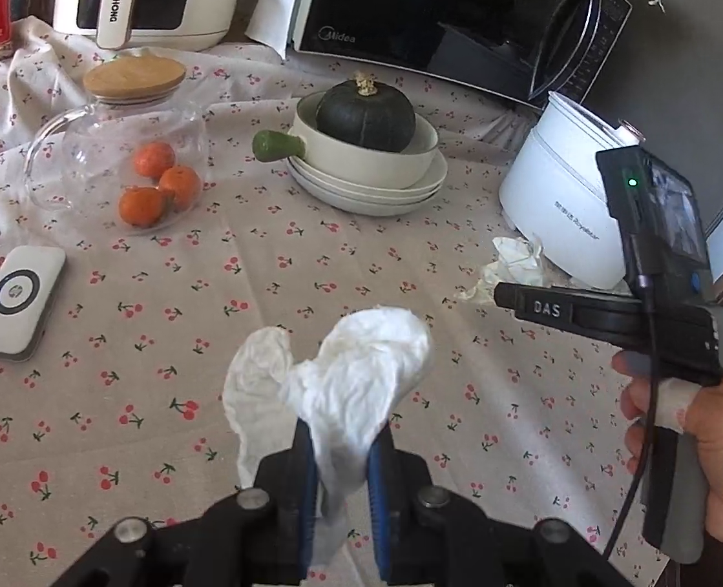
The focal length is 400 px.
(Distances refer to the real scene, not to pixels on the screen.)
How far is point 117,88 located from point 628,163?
32.0 cm

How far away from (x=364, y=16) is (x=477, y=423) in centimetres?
39.6

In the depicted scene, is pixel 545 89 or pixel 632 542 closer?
pixel 632 542

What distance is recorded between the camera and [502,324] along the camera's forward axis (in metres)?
0.352

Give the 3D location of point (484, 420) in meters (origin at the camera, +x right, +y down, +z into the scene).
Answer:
(0.096, 0.096, 0.285)

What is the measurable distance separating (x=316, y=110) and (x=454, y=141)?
24.9 centimetres

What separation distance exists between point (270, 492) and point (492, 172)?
22.57 inches

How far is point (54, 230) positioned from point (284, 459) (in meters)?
0.314

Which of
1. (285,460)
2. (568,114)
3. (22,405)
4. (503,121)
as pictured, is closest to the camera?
(285,460)

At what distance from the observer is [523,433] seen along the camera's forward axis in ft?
0.922

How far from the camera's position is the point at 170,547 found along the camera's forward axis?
0.061 metres

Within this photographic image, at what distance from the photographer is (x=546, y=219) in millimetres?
428

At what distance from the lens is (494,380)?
0.306 m

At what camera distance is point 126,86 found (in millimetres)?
221

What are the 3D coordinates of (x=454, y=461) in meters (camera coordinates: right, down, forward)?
(0.066, 0.115, 0.254)

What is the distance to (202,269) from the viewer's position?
0.955ft

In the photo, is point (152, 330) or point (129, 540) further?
point (152, 330)

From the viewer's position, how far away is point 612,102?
59.8 cm

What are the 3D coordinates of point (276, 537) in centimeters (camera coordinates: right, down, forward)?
(-1.6, 4.7, 6.5)

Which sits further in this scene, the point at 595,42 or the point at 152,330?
the point at 595,42

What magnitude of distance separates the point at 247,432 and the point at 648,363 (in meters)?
0.172

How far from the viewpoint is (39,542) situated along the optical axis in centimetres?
12.9

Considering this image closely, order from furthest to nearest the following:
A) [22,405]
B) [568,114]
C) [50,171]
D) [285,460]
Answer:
1. [568,114]
2. [50,171]
3. [22,405]
4. [285,460]
